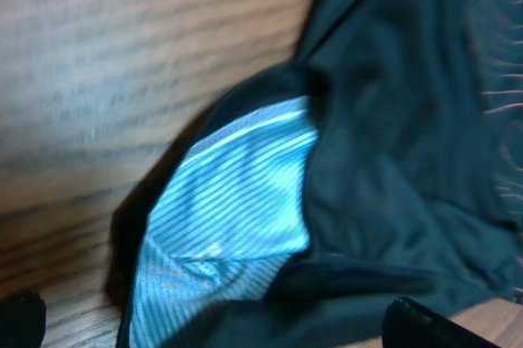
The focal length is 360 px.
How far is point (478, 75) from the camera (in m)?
0.192
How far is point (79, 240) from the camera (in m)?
0.110
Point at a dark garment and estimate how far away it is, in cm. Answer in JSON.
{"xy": [435, 188], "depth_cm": 18.0}
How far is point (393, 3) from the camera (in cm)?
16.3
